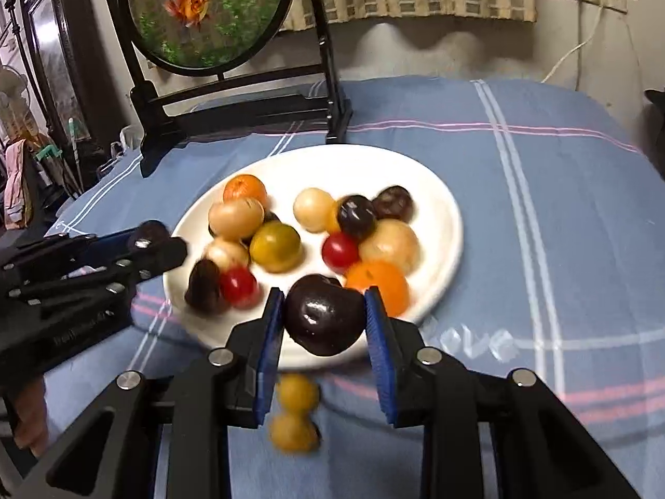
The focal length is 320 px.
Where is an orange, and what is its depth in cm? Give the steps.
Position in the image: (383, 275)
Opposite edges: (353, 264), (409, 303)
Size in the image = sqrt((409 - 353)^2 + (303 - 264)^2) = 68 px
Actual size: about 4.5 cm
Distance from the camera = focal length * actual size / size in the image = 320 * 4.5 / 68 = 21.2 cm
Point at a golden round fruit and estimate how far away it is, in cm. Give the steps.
Position in the image: (277, 243)
Opposite edges: (249, 247), (301, 247)
Size in the image = 301 - 249 = 52 px
Actual size: about 4.2 cm
Distance from the camera = focal length * actual size / size in the image = 320 * 4.2 / 52 = 25.8 cm
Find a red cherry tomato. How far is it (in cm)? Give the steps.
Position in the image: (340, 252)
Opposite edges: (325, 263), (353, 239)
Size in the image = sqrt((353 - 325)^2 + (263 - 239)^2) = 37 px
Actual size: about 2.8 cm
Distance from the camera = focal length * actual size / size in the image = 320 * 2.8 / 37 = 24.2 cm
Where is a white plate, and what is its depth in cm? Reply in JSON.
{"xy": [340, 170], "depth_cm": 34.4}
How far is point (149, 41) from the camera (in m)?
0.408
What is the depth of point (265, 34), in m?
0.386
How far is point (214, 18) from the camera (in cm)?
38.0
